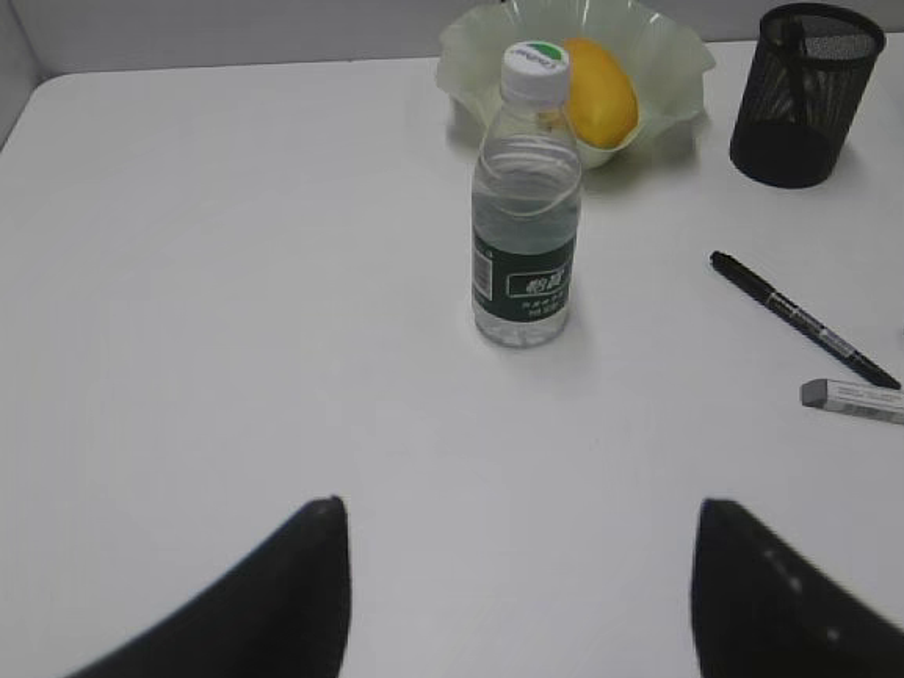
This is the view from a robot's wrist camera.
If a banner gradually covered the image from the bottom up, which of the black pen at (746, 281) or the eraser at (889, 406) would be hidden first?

The eraser

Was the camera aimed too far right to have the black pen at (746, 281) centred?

No

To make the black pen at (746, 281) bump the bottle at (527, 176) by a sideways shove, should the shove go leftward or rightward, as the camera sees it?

Leftward

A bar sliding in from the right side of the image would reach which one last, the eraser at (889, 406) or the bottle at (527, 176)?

The bottle

